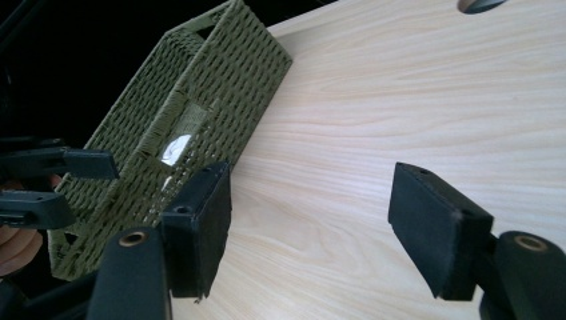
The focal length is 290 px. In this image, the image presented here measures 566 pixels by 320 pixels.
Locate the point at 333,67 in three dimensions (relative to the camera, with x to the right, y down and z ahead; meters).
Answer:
(0.065, -0.120, 0.370)

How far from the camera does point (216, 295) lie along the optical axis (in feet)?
0.99

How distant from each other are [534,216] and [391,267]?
0.09 metres

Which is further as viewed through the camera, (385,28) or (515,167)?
(385,28)

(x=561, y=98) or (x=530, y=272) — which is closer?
(x=530, y=272)

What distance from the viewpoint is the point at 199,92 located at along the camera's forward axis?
14.03 inches

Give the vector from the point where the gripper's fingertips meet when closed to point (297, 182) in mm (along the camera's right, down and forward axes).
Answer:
(7, 14, 198)

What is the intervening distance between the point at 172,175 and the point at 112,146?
252 millimetres

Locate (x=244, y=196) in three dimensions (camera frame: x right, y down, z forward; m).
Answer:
(-0.045, 0.044, 0.353)

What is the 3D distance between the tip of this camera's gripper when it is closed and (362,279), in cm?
14.2

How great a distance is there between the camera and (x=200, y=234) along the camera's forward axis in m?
0.07

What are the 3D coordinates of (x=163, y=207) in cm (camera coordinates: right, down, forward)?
(-14.0, 5.5, 34.2)

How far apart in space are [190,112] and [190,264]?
557mm

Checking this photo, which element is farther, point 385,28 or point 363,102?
point 385,28

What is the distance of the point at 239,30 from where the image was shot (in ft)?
1.25

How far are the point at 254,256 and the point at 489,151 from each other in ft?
0.74

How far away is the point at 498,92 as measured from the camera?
220 millimetres

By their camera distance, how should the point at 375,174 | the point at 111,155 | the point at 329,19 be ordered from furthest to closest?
the point at 329,19
the point at 375,174
the point at 111,155

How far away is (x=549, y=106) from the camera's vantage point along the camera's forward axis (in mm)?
195

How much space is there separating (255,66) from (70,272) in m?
0.32

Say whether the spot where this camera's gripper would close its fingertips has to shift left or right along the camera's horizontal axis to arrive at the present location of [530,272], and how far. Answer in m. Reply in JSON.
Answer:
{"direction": "right", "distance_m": 0.038}

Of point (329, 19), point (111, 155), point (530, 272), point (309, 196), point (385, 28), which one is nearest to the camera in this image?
point (530, 272)

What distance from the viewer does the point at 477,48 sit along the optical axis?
250mm

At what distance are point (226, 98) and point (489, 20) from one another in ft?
0.95

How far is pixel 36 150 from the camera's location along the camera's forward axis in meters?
0.23

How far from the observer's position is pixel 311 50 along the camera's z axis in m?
0.42

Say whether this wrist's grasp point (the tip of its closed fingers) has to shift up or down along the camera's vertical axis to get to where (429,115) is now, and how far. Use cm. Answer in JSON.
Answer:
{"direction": "up", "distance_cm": 4.8}
